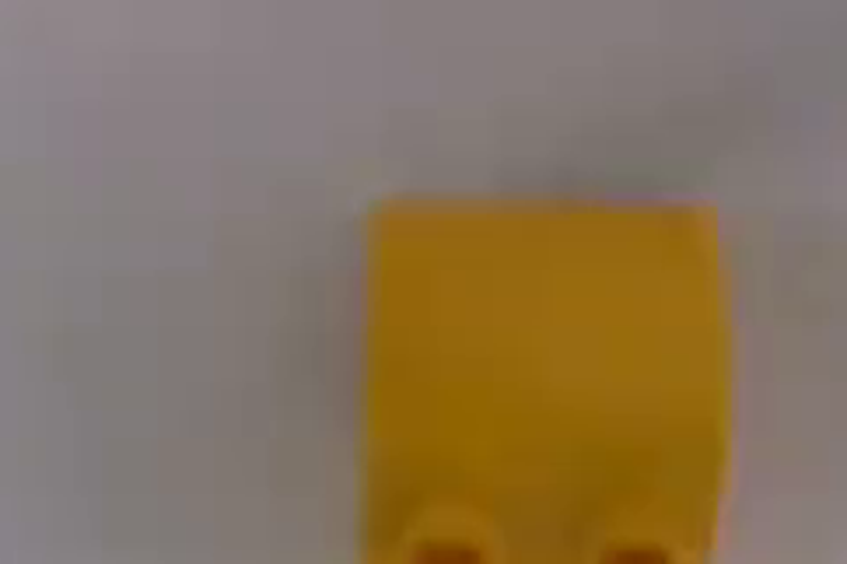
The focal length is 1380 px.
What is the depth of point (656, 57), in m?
0.122
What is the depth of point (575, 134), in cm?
12.6
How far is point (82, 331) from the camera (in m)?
0.135
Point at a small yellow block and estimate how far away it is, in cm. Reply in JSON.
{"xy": [547, 338], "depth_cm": 11.6}
